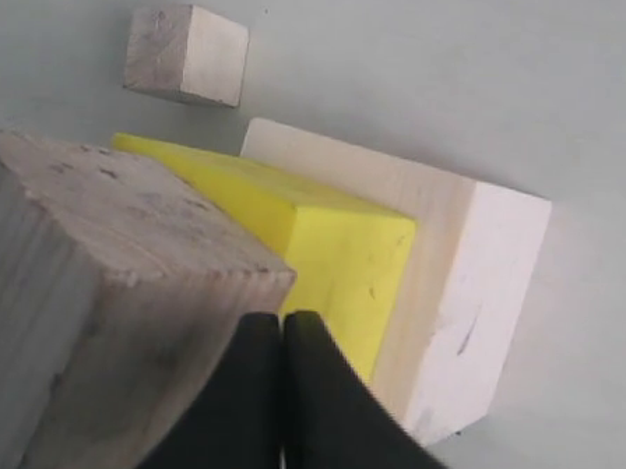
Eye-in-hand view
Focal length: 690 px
Looking at this photo, is pixel <66, 78> or pixel <112, 363> farther from where the picture was taken? My answer is pixel <66, 78>.
Which lies at a shorter distance from the camera: pixel <225, 275> or pixel <329, 92>? Pretty sure it's pixel <225, 275>.
Less than 200 millimetres from the camera: is that where pixel <190, 278> is? yes
Tell me the distance between pixel <45, 257> and pixel <118, 313>. A rough figure will do. Looks like 15 millimetres.
What's the depth of pixel <45, 257> in this frame? A rough figure will do. That's 106 millimetres.
